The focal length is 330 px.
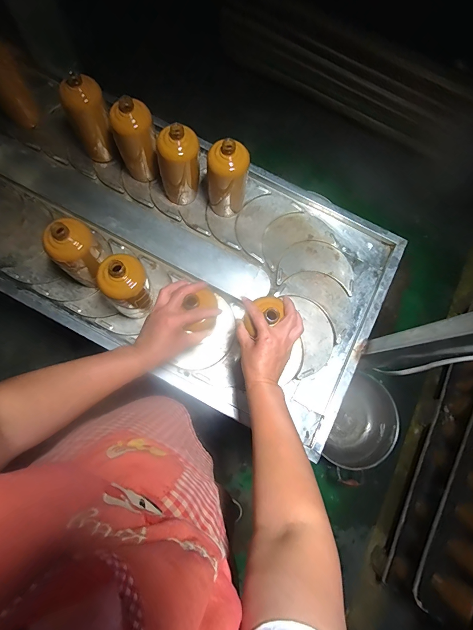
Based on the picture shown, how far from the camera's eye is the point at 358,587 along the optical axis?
3.928ft

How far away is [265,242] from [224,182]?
16.0 centimetres

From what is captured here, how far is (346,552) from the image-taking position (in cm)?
122.3

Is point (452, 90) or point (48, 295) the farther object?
point (452, 90)

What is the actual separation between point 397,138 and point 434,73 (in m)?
0.255

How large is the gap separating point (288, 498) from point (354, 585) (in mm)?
1207

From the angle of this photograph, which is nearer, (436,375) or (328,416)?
(328,416)

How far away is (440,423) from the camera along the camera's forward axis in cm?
124.2

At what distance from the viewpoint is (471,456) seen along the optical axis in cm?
106.2

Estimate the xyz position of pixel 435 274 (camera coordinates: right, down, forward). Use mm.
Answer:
(921, -187, 1525)

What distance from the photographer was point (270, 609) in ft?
0.856

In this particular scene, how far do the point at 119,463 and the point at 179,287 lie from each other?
26.7 cm

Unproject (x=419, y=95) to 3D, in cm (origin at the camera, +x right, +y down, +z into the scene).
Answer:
(76.1, -91.8, 136.7)

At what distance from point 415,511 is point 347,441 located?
0.304 metres

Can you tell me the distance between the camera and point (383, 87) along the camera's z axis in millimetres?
1393

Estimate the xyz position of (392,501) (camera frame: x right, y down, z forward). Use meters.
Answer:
(0.598, 0.718, 1.269)

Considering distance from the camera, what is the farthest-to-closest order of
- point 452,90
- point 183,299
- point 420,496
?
point 452,90 > point 420,496 > point 183,299

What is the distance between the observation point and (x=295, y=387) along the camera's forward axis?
0.681 m

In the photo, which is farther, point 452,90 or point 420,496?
point 452,90

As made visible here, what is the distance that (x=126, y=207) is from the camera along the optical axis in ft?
2.410

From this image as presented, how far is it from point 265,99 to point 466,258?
3.770ft

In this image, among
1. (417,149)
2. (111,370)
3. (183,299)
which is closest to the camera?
(111,370)

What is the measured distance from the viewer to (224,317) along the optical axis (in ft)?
2.290
